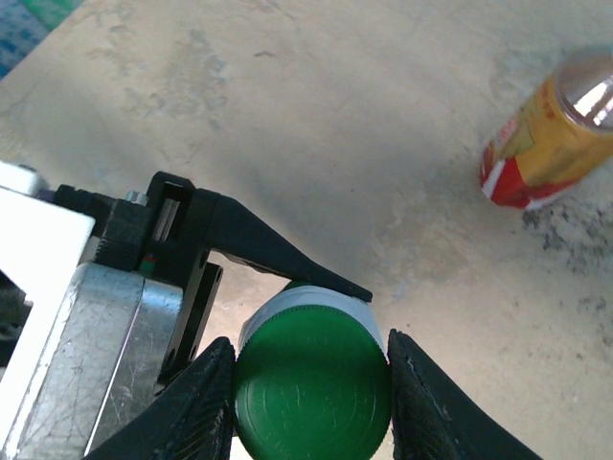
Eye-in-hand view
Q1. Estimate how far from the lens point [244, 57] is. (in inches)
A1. 17.0 in

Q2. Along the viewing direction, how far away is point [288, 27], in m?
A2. 0.435 m

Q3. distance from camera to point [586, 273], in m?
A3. 0.326 m

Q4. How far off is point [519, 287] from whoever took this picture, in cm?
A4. 33.0 cm

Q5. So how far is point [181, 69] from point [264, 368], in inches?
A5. 17.2 in

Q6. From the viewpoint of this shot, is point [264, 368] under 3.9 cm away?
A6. no

